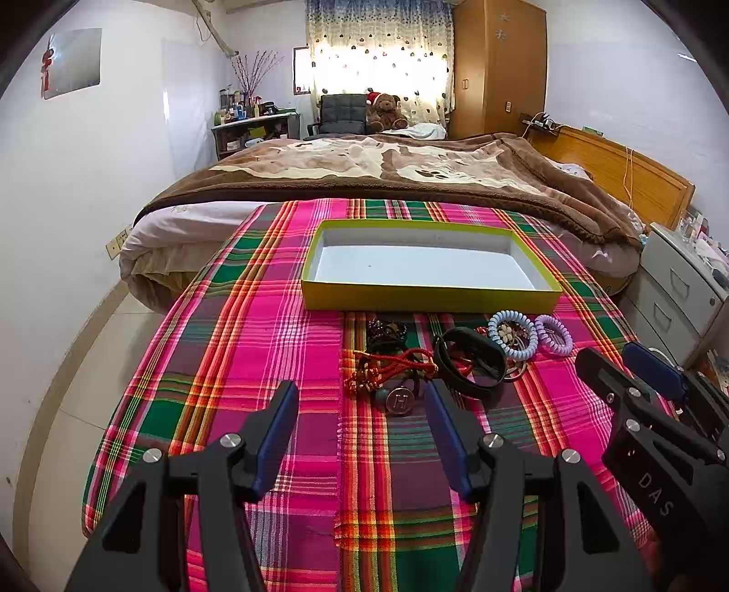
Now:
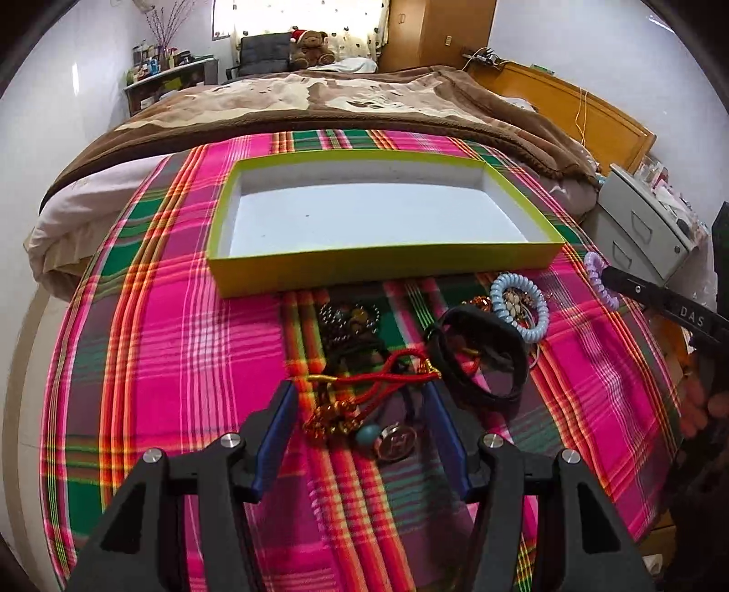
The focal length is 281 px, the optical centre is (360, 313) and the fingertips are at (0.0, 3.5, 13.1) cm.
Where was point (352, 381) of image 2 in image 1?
[379, 358]
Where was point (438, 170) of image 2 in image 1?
[474, 238]
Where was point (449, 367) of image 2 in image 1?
[445, 365]
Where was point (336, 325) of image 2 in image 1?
[376, 328]
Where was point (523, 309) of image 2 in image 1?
[515, 338]
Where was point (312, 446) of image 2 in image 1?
[346, 396]
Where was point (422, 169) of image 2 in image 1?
[461, 237]
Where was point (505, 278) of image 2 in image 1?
[501, 314]
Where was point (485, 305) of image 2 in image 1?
[484, 332]
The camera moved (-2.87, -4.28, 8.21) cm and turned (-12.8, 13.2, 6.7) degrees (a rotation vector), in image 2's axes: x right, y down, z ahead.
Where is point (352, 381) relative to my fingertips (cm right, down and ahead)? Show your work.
Match in image 1: (379, 358)
Lens distortion: small
Without the rotation = (379, 358) rotated by (12.8, -13.2, -6.7) degrees = (315, 296)
Parallax in y = 296 - 381 = -85 px
Pixels from centre = 296 - 313 = -17 px
Depth = (focal length × move down - pixels from centre × move ahead) / parallax = (281 × (-4.28) - (-17) × 8.21) / (-85) = (-1202.68 - (-139.57)) / (-85) = -1063.11 / (-85) = 12.5 cm
Right of the camera = (x - centre x) × depth / focal length = (352 - 360) × 12.5 / 281 = -0.4 cm
Down from the camera = (y - centre y) × depth / focal length = (381 - 313) × 12.5 / 281 = 3.0 cm
From the fingertips = (right, down, depth) - fingertips = (-0.4, 3.0, 12.5) - (0.0, 3.5, 13.1) = (-0.4, -0.5, -0.6) cm
Between the fingers? yes
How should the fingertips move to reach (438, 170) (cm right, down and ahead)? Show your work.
Match in image 1: (474, 238)
Lens distortion: large, but it has little effect on this depth
Without the rotation = (474, 238) rotated by (12.8, -13.2, -6.7) degrees = (397, 163)
Parallax in x = 397 - 438 = -41 px
Pixels from centre = 397 - 360 = 37 px
Depth = (focal length × move right - pixels from centre × move ahead) / parallax = (281 × (-2.87) - 37 × 8.21) / (-41) = (-806.47 - 303.77) / (-41) = -1110.24 / (-41) = 27.1 cm
Right of the camera ≈ 8.6 cm
Down from the camera ≈ -15.7 cm
From the fingertips = (right, down, depth) - fingertips = (8.6, -15.7, 27.1) - (0.0, 3.5, 13.1) = (8.6, -19.2, 14.0) cm
Between the fingers? no
